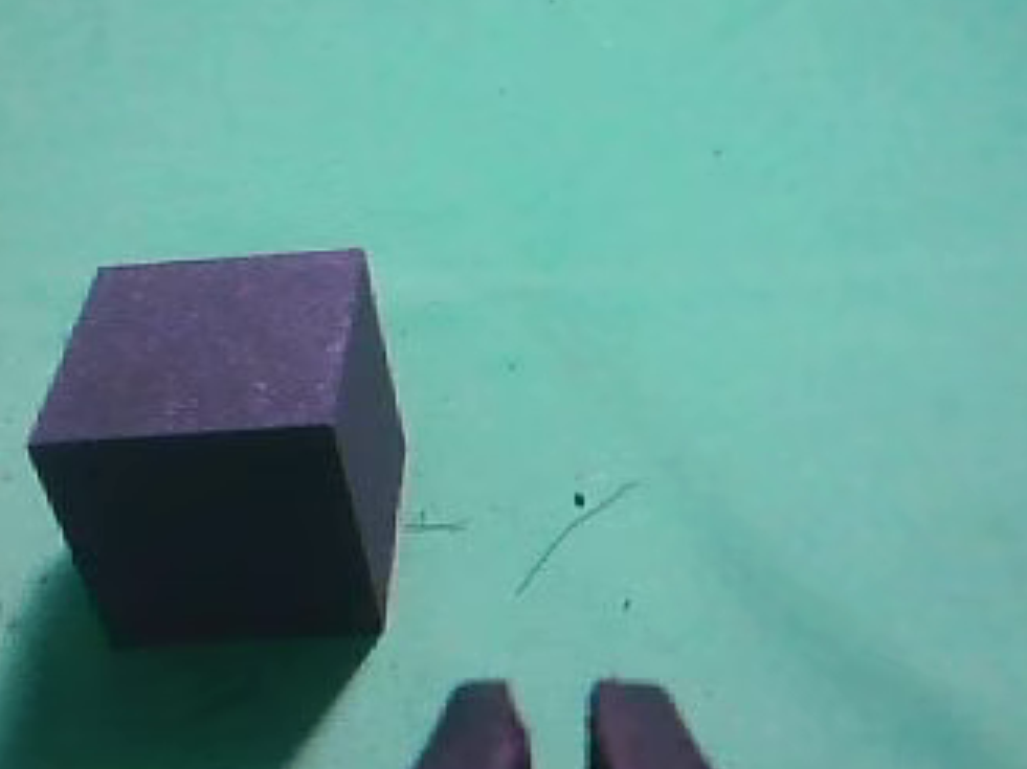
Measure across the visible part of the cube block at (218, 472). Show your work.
True span ≈ 7.7 cm
Edge pixels: (206, 261), (228, 643)
Apparent span = √((228 - 206)² + (643 - 261)²) = 383 px
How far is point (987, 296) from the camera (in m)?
0.375
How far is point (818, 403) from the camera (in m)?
0.350
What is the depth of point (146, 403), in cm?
28.3
